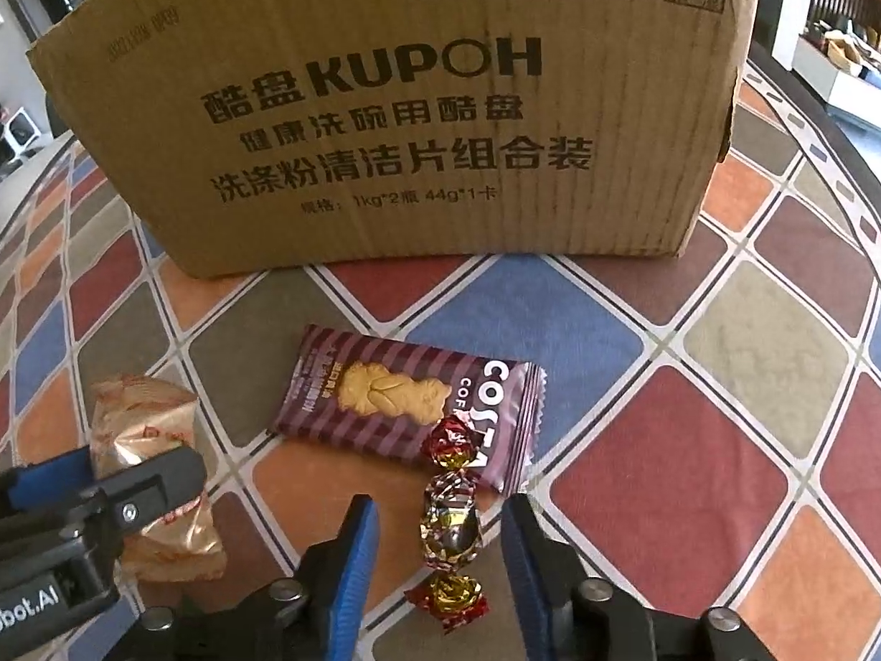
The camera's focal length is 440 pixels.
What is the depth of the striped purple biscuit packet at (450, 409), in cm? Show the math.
Physical size ≈ 8.8 cm
Endpoints: (294, 367), (537, 433)
Apparent size = √((537 − 294)² + (433 − 367)²) = 252 px
Distance = focal length × physical size / apparent size = 440 × 8.8 / 252 = 15.4 cm
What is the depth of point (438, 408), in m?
0.14
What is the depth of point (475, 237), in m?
0.16
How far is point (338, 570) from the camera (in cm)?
8.3
